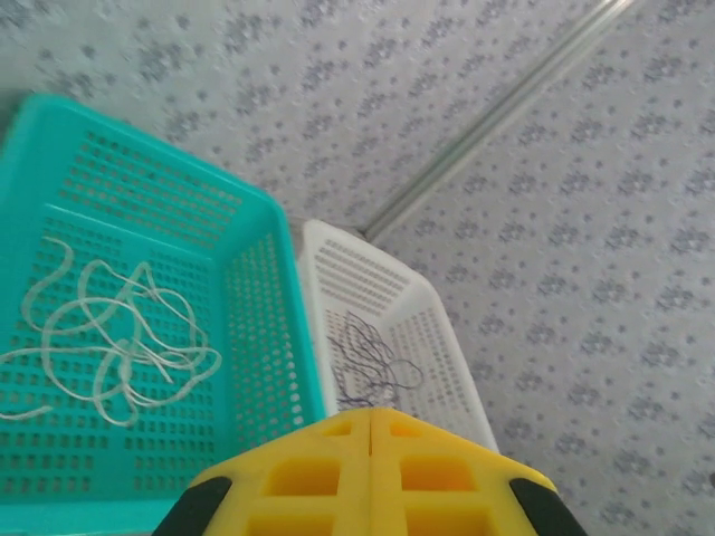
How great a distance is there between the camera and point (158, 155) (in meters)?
0.440

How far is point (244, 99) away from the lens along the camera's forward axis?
516 millimetres

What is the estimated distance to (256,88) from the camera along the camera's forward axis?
51.1cm

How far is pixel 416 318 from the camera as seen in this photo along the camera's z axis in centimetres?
68.8

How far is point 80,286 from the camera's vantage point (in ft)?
1.311

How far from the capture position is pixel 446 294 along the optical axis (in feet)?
2.810

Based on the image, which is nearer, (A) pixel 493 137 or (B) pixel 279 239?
(B) pixel 279 239

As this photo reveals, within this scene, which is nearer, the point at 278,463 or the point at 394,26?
the point at 278,463

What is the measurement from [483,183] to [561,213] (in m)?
0.152

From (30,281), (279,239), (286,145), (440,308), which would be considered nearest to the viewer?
(30,281)

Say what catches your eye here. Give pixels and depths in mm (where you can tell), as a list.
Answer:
- teal perforated plastic basket (269, 336): 437 mm
- dark brown-black cables (363, 370)
- white perforated basket (380, 280): 666 mm

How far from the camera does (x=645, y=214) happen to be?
66.7cm

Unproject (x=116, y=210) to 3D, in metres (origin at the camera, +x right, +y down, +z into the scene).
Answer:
(-0.259, -0.061, 0.458)

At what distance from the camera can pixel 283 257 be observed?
0.477 meters

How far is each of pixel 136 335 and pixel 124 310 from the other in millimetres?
28

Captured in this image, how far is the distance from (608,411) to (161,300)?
67.1cm

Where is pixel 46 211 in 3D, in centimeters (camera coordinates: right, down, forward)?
(-30.7, -5.5, 42.0)

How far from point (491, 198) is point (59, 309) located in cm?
68.2
